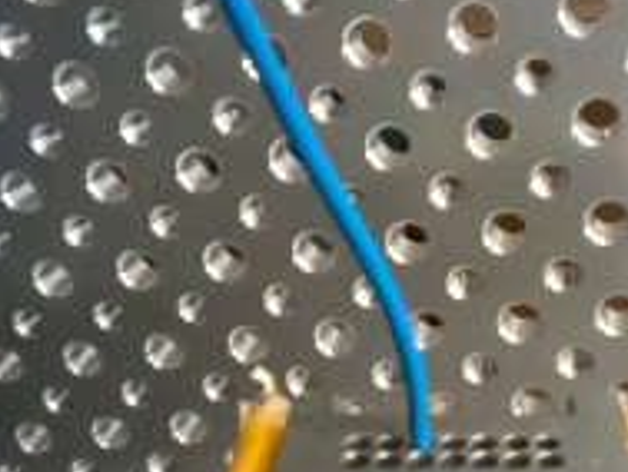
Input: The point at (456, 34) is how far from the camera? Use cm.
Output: 18.3 centimeters
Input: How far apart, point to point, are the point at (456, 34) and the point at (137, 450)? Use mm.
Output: 124 millimeters
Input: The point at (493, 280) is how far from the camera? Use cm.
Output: 19.9 centimeters
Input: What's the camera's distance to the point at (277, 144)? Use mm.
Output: 200 millimeters
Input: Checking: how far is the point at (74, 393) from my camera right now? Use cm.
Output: 23.9 centimeters
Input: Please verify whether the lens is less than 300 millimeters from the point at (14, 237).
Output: yes
